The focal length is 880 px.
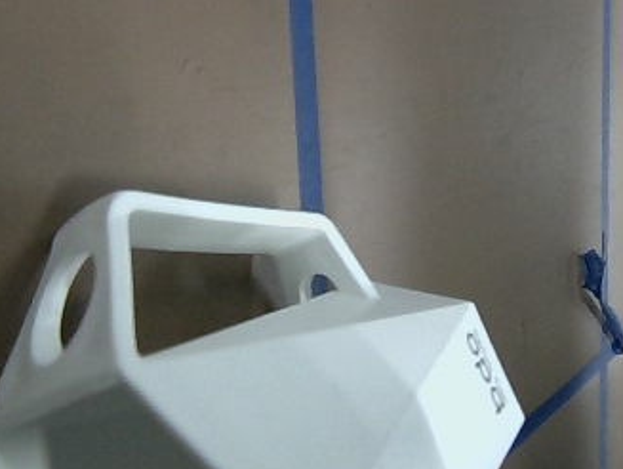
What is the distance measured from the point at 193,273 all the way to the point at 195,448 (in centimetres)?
7.8

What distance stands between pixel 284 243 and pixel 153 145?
41 mm

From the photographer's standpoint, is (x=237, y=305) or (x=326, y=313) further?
(x=237, y=305)

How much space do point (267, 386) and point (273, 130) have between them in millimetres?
92

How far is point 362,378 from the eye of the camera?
0.18m

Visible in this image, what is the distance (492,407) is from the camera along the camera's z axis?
210 mm

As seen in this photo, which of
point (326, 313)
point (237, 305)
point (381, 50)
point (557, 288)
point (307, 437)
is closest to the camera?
point (307, 437)

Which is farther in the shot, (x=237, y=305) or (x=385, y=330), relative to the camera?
(x=237, y=305)

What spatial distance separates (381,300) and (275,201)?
0.04m

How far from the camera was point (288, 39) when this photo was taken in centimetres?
23.6

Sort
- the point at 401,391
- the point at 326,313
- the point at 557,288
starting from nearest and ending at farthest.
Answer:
the point at 401,391 < the point at 326,313 < the point at 557,288

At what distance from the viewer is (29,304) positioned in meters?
0.18

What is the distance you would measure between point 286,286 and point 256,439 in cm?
8.2

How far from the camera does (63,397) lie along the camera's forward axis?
0.524 ft

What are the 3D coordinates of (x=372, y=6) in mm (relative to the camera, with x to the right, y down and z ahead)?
(18, -69, 264)

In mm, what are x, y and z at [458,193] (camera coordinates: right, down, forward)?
(53, -15, 318)

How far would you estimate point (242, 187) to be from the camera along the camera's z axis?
227 millimetres

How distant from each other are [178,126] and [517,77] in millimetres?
185

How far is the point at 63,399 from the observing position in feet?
0.53

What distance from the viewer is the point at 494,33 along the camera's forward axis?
32.8 cm

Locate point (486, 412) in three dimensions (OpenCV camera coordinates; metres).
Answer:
(0.041, 0.042, 0.205)

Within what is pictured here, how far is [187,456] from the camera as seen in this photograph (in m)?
0.16
